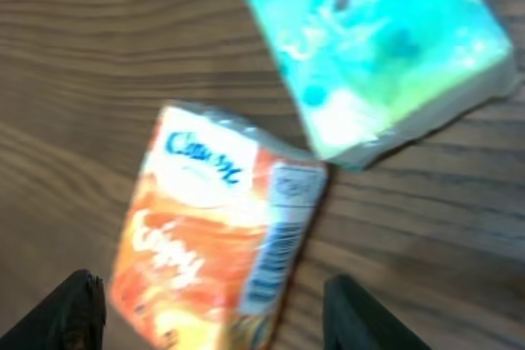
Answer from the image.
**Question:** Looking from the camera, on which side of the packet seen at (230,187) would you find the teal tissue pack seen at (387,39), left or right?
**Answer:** Right

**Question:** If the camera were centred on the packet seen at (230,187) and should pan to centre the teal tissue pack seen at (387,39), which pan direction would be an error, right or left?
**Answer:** Left

